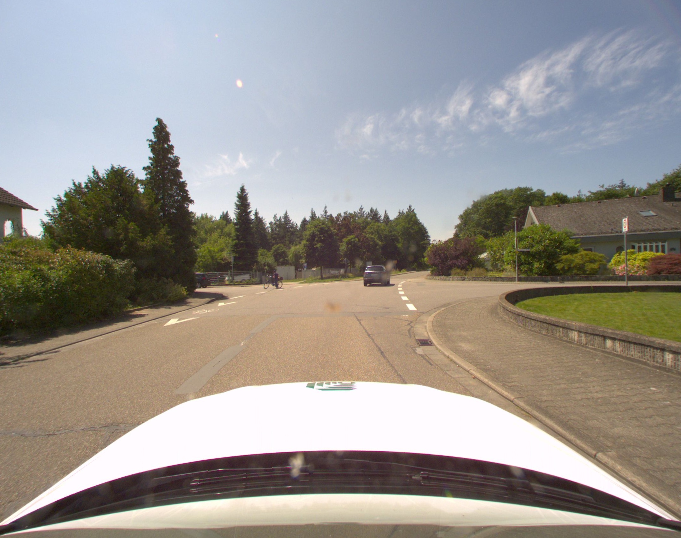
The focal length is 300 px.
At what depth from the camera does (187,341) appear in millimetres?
6653

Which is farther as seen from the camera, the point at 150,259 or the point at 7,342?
the point at 150,259

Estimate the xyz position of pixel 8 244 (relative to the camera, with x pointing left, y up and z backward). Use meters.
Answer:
(7.24, 0.52, -6.23)

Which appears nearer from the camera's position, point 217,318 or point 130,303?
point 217,318

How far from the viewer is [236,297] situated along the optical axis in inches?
704

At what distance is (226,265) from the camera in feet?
133

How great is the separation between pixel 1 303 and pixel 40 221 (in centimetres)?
969

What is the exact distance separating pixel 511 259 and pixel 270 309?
23427 mm

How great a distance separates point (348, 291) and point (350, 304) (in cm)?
711

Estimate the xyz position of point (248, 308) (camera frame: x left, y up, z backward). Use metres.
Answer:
(3.74, -1.58, -11.98)

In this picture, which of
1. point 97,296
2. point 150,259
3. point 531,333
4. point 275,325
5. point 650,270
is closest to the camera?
point 531,333

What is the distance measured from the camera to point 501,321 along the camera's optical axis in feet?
25.4

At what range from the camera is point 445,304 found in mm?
11838

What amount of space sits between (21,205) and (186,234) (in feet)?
29.7

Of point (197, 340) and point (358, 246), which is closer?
point (197, 340)

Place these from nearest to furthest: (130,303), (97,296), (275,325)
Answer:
1. (275,325)
2. (97,296)
3. (130,303)

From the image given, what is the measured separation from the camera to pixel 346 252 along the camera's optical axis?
165 feet

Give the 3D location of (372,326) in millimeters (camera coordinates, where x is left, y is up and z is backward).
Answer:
(-803, -1476, -7972)

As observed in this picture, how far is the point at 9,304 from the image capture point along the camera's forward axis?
7.06 m

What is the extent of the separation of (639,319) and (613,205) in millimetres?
29884

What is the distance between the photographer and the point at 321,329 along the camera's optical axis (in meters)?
7.59

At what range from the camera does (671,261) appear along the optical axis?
21214 mm

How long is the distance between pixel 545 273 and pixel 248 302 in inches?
911
